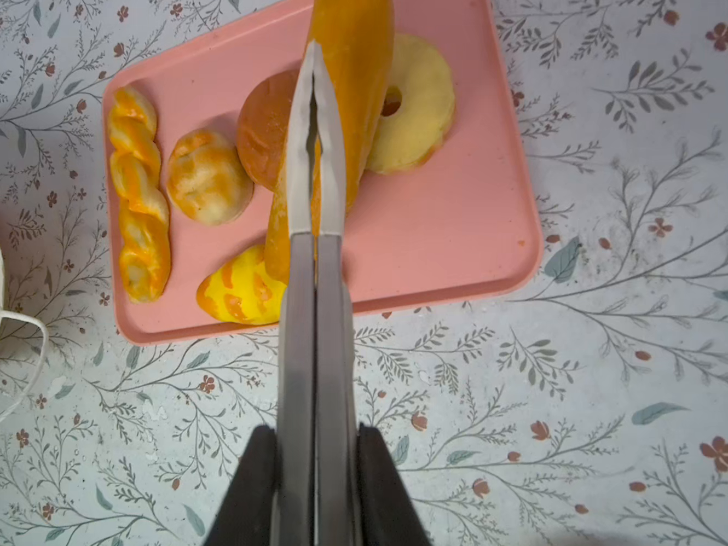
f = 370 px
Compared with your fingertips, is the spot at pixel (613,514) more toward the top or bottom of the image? Bottom.
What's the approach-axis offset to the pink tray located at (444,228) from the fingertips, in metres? 0.194 m.
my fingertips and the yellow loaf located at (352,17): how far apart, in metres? 0.182 m.
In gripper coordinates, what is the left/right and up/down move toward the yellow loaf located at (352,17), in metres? Right 0.020 m and up 0.098 m.
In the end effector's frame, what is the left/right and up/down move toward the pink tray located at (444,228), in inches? Right 3.9 in and down 1.3 in.
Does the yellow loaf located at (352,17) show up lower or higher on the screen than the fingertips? Higher.
